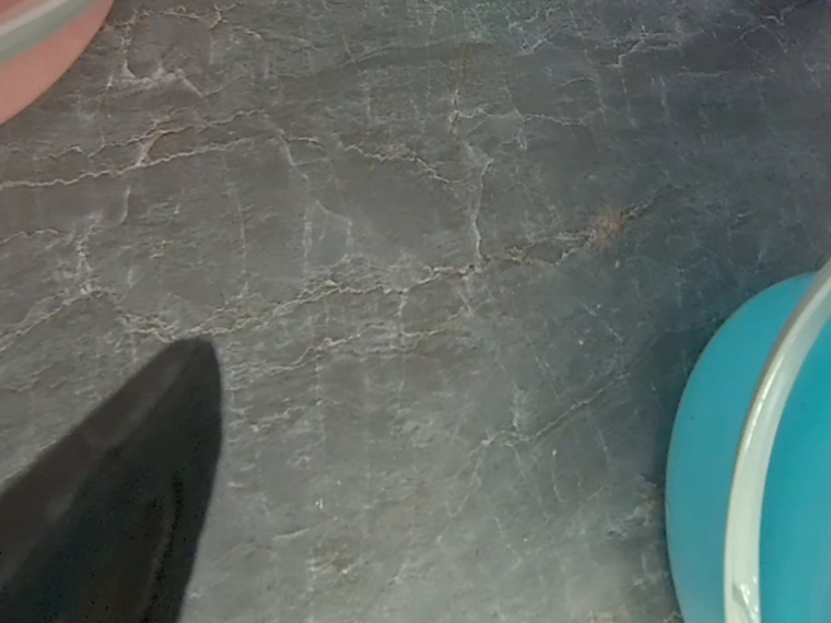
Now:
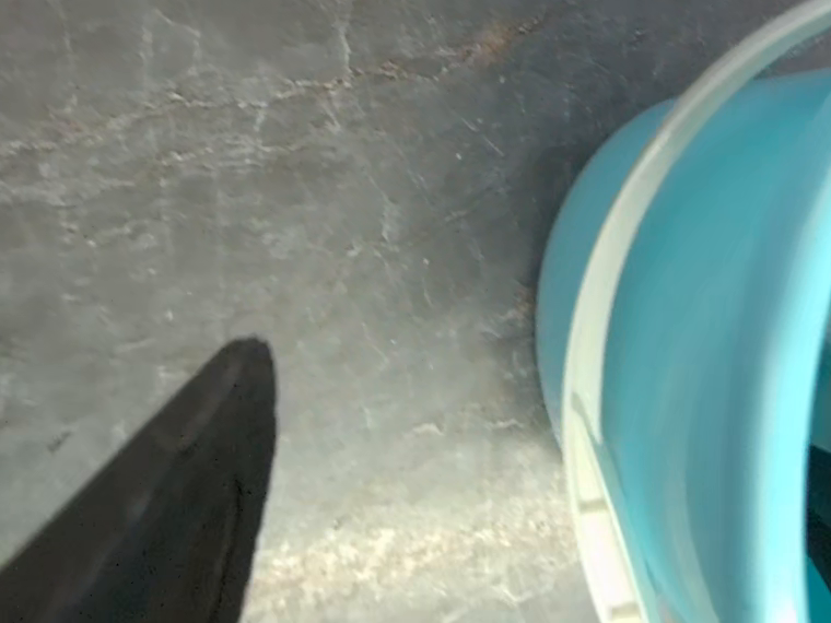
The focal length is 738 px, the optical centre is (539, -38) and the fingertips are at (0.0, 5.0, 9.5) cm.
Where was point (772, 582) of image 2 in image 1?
out of view
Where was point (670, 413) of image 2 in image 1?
[829, 606]
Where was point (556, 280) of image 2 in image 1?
[684, 472]
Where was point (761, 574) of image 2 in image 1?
out of view
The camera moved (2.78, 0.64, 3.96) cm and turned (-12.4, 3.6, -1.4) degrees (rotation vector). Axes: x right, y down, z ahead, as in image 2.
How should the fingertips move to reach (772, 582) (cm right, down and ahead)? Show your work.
In image 1: out of view, so can't triangulate
Estimated depth ≈ 13.5 cm
Right of the camera ≈ 4.3 cm
Down from the camera ≈ 10.7 cm
From the fingertips = (right, down, depth) - fingertips = (4.3, 10.7, 13.5) - (0.0, 5.0, 9.5) = (4.3, 5.7, 4.0) cm
Between the fingers? no
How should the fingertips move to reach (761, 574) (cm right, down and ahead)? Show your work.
In image 1: out of view, so can't triangulate
Estimated depth ≈ 13.6 cm
Right of the camera ≈ 4.1 cm
Down from the camera ≈ 10.6 cm
From the fingertips = (right, down, depth) - fingertips = (4.1, 10.6, 13.6) - (0.0, 5.0, 9.5) = (4.1, 5.6, 4.1) cm
Between the fingers? no
